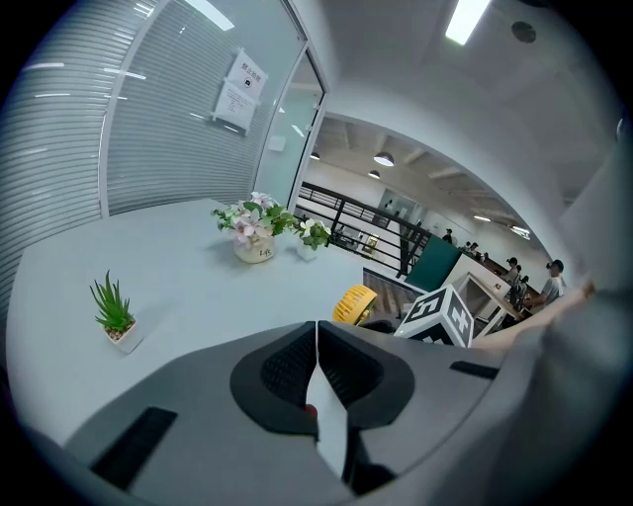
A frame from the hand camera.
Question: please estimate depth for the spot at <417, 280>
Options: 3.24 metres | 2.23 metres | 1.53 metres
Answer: 2.23 metres

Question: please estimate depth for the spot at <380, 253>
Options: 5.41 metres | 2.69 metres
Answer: 2.69 metres

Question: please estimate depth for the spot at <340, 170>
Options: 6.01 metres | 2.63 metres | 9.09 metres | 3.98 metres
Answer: 3.98 metres

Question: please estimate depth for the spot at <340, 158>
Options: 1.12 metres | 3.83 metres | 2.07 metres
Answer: 3.83 metres

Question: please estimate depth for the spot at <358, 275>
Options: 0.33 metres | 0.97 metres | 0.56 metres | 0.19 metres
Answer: 0.56 metres

